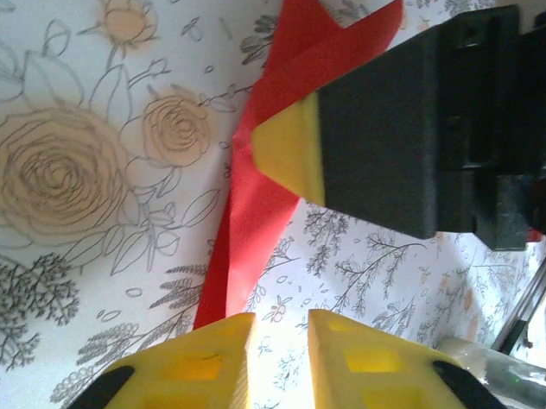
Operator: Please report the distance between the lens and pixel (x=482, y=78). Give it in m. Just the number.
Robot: 0.094
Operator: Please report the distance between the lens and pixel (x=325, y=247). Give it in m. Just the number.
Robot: 0.184
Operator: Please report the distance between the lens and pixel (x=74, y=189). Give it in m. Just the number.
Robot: 0.106
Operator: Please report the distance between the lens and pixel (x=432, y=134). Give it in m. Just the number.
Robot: 0.093
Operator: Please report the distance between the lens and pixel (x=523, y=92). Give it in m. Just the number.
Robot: 0.091
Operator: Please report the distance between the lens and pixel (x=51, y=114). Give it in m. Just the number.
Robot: 0.100
